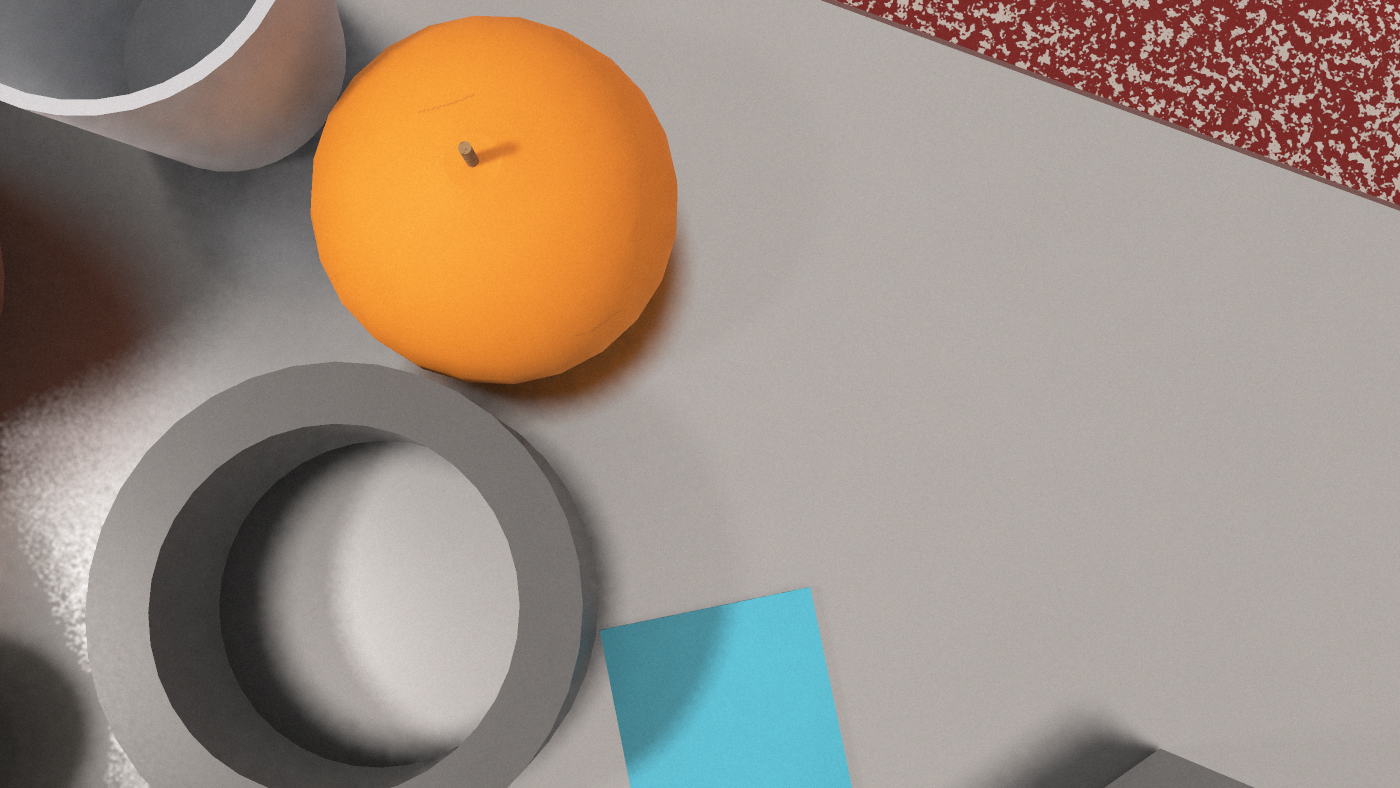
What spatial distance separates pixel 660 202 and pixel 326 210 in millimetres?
68

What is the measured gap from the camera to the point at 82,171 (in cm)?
38.6

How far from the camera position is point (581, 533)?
358 mm

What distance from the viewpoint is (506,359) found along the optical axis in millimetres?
329

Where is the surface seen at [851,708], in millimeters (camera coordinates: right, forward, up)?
(35, 372, -73)

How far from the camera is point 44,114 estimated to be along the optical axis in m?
0.299

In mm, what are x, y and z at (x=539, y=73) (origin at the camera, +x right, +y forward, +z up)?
(-32, 319, 64)

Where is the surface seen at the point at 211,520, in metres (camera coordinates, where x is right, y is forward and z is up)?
(-0.108, 0.354, -0.028)

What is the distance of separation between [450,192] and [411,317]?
2.8cm

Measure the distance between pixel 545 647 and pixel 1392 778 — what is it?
0.200m

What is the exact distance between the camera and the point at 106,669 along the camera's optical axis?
326 millimetres

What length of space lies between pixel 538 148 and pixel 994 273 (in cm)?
12.5

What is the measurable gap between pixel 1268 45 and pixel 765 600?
3.150 ft

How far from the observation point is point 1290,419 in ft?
1.243

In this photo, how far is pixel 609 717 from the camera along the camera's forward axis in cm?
37.2

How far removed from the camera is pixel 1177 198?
38.4 cm

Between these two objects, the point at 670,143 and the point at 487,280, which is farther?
the point at 670,143

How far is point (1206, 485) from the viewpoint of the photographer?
1.238 feet

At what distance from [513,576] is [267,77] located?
127 mm

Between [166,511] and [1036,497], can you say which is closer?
[166,511]
